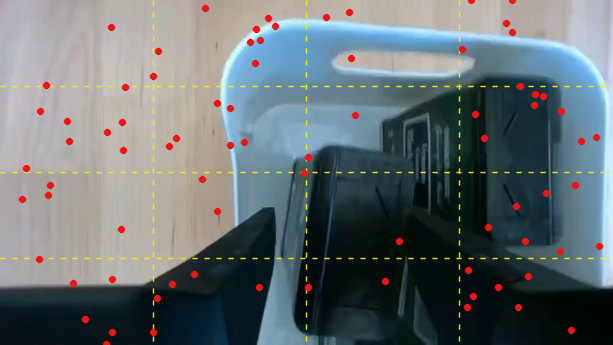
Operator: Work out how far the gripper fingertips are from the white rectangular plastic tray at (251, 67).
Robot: 2.5 inches.
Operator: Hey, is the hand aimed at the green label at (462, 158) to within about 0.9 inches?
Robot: No.
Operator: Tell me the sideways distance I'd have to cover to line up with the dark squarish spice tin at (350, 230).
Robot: 0.1 inches to the right.
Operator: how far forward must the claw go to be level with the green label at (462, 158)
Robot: 0.4 inches.
